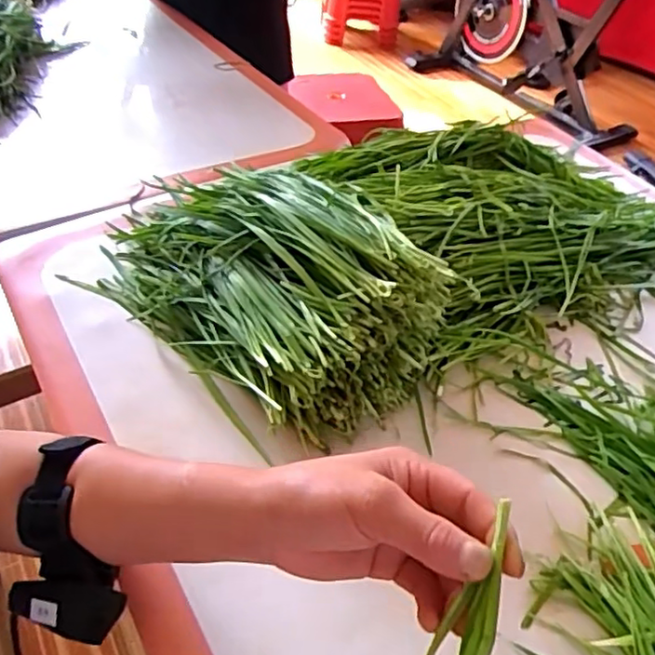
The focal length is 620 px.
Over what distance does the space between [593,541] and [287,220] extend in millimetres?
342

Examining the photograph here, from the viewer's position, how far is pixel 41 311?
57.6 cm

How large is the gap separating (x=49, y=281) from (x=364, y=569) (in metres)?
0.429

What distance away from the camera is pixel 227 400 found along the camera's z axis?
20.25 inches

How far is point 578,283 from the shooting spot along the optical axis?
0.629 metres

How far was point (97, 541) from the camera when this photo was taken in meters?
0.357

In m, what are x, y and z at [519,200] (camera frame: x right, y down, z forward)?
(0.202, -0.133, 0.655)

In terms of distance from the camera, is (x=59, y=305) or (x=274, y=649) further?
(x=59, y=305)

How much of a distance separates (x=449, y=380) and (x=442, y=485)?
0.830 feet

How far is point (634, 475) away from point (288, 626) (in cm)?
28.7

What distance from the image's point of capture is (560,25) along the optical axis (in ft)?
8.236

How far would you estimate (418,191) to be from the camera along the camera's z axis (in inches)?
25.40

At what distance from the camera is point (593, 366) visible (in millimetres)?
584

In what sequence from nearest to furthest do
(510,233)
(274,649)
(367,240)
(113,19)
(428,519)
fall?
1. (428,519)
2. (274,649)
3. (367,240)
4. (510,233)
5. (113,19)

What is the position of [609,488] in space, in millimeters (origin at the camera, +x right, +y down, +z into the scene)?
(220, 125, 485)

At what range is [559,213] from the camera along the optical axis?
26.46 inches

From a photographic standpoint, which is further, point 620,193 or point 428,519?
point 620,193

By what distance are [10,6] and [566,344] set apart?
0.899 meters

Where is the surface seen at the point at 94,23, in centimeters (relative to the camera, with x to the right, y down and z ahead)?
(-39.3, -51.2, 105.0)

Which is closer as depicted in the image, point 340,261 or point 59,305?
point 340,261

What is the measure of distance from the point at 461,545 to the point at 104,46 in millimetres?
1021

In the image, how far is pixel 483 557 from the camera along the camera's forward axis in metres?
0.272

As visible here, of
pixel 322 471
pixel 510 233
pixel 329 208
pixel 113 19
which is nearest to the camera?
pixel 322 471
